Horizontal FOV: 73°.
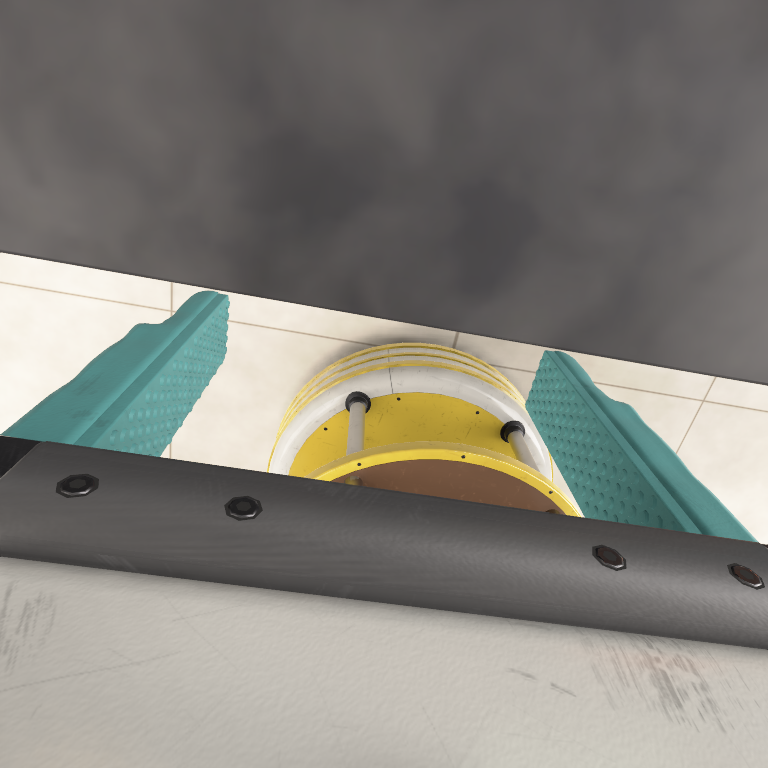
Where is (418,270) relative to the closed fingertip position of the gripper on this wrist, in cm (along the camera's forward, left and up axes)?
(1.1, -1.3, 3.2)

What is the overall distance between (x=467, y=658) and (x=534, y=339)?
0.564ft

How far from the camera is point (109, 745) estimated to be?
40 mm

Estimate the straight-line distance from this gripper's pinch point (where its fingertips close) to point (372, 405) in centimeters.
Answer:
77.8

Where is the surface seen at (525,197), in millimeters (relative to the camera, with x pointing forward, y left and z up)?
(186, -51, 67)

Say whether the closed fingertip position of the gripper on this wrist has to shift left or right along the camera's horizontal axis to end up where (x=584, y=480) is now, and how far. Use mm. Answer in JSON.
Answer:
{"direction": "right", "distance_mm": 54}

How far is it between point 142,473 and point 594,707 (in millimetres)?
60

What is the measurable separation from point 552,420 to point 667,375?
1.156 metres

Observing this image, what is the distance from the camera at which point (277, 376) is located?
115.4 cm

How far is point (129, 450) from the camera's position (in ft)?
0.347

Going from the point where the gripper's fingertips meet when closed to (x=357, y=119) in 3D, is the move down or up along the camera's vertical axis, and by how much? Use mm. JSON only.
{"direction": "up", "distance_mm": 78}

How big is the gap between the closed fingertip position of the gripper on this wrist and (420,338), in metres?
0.941

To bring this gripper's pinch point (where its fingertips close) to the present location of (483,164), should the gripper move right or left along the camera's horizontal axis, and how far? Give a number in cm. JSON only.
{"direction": "right", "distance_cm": 3.4}

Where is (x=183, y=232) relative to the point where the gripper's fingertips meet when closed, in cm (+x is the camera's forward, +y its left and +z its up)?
(0.4, 7.3, 4.4)

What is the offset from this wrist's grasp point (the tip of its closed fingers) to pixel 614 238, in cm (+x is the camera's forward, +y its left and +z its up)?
(0.7, -8.5, 4.3)

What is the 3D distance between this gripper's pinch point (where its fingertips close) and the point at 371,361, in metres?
0.819

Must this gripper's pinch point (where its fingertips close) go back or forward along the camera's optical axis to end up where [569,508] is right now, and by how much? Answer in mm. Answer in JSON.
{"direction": "forward", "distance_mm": 584}

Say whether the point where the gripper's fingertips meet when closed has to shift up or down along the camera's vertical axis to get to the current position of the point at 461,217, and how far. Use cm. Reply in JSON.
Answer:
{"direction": "up", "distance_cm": 5.0}

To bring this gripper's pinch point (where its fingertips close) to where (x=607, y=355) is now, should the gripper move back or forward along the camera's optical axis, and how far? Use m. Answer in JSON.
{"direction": "forward", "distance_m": 0.028}

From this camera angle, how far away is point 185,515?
64 millimetres
